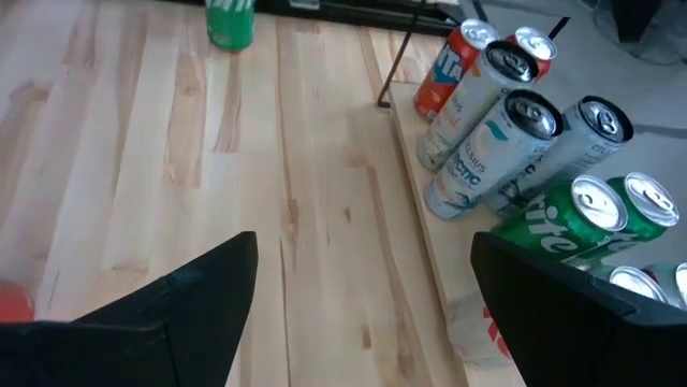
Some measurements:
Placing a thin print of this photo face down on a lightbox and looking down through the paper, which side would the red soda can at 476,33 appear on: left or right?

left

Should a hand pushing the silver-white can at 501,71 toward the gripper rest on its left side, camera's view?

no

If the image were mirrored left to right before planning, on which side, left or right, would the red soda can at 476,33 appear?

left

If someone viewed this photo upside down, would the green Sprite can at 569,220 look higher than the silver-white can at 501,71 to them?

yes

